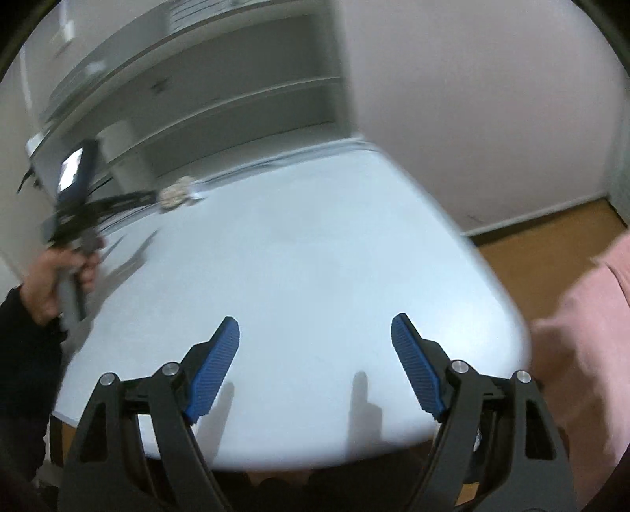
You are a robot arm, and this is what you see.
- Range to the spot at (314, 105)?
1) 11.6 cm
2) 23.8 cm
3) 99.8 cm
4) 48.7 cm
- 4)
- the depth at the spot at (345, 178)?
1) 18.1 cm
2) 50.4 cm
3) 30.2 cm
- 3)
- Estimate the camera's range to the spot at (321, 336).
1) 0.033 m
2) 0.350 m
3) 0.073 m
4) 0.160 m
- 4)
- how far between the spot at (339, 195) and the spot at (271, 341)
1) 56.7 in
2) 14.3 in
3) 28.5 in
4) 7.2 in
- 4)
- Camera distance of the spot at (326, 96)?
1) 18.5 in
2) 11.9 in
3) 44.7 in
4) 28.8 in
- 1)
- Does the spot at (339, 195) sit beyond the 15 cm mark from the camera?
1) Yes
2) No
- 1)
